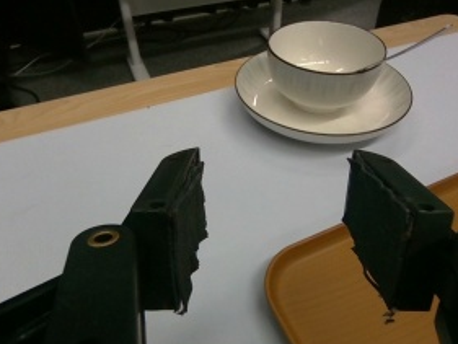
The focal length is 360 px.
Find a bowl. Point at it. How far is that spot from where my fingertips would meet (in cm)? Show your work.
Where the fingertips would meet: pixel (273, 190), depth ≈ 11.4 cm
Bowl: pixel (325, 54), depth ≈ 39.1 cm
Ahead = object depth − fingertip depth = 39.1 − 11.4 = 27.7 cm
Right of the fingertips ≈ 8.1 cm
Down from the fingertips ≈ -13.2 cm
Straight-line distance = √(ahead² + right² + down²) = √(27.7² + 8.1² + (-13.2)²) = 31.7 cm
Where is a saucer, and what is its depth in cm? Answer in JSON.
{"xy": [354, 118], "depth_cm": 36.8}
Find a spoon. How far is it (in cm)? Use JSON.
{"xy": [414, 46], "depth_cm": 50.6}
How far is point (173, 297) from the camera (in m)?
0.08
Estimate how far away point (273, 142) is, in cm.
35.0
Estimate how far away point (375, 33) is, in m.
0.59
